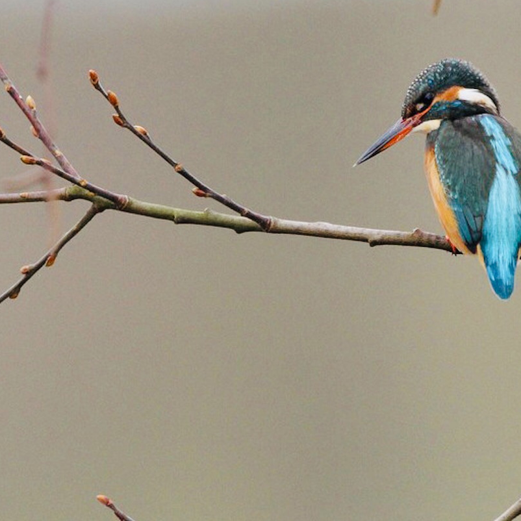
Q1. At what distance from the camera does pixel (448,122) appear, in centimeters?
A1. I'd estimate 100 centimeters.

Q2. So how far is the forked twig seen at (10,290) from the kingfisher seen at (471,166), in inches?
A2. approx 12 inches

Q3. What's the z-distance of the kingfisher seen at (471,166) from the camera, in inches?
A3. 38 inches, roughly.

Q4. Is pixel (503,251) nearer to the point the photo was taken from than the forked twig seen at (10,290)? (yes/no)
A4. No.

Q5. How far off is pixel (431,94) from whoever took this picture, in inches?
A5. That's 40 inches.

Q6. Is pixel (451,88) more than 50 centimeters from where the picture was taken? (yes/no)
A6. Yes.

